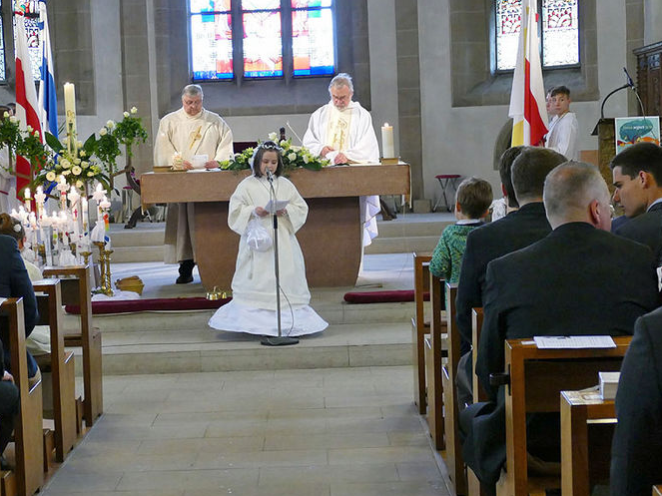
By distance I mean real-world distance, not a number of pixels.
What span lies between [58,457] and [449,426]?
185 cm

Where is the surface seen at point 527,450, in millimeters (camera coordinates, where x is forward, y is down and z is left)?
(3499, 627, -608)

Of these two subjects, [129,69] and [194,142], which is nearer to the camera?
[194,142]

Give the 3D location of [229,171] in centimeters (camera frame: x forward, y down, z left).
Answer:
(872, -60, 80)

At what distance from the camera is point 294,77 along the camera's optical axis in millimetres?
16099

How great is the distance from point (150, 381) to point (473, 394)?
3.40 m

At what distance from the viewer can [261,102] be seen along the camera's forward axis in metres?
15.9

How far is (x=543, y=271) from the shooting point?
3306 millimetres

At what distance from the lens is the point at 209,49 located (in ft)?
52.9

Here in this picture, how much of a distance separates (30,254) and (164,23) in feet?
27.6

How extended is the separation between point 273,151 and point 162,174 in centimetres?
149

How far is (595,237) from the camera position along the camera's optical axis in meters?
3.33

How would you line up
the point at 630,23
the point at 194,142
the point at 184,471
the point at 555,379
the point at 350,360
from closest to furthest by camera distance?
1. the point at 555,379
2. the point at 184,471
3. the point at 350,360
4. the point at 194,142
5. the point at 630,23

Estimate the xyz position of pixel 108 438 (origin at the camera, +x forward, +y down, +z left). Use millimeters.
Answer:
(5660, 972, 1134)

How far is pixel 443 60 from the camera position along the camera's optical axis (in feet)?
51.1

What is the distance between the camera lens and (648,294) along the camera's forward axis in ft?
10.9

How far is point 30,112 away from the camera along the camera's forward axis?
375 inches

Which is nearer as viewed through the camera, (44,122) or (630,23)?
(44,122)

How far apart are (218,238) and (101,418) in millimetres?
3098

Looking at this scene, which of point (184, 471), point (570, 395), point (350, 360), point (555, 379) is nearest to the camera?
point (570, 395)

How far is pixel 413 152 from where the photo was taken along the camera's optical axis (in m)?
15.5

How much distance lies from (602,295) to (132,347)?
4.78 m

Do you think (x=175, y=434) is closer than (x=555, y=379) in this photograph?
No
